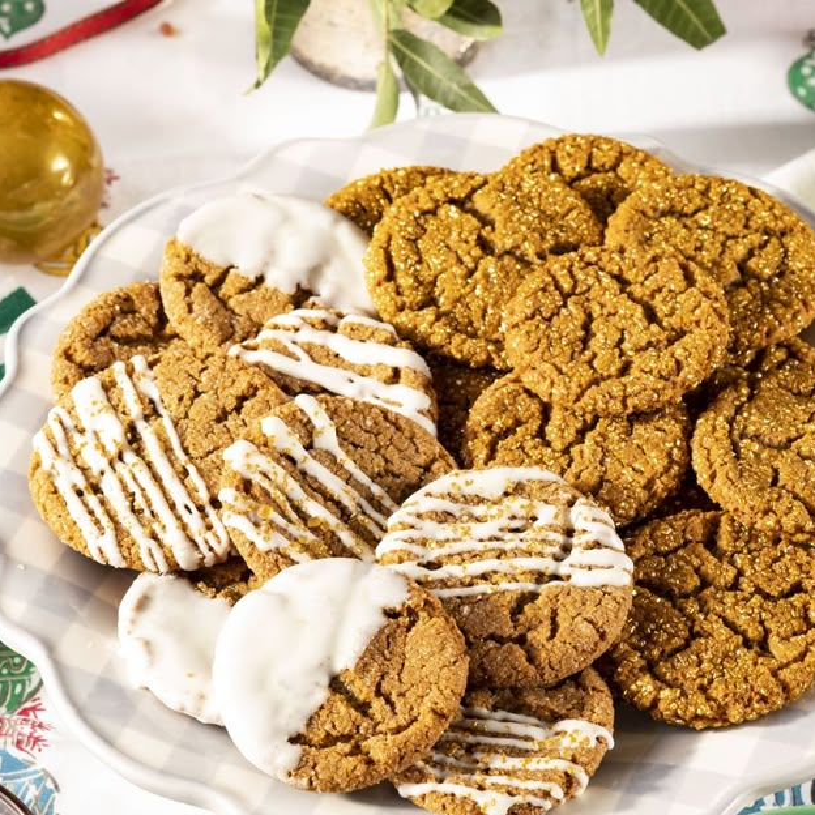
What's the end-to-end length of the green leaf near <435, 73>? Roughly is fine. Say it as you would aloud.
four centimetres
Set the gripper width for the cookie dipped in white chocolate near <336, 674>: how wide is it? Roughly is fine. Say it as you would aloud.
seven centimetres
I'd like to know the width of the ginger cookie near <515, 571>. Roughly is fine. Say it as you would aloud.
seven centimetres
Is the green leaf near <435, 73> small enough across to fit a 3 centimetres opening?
yes
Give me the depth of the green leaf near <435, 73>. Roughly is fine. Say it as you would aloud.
sixty-nine centimetres
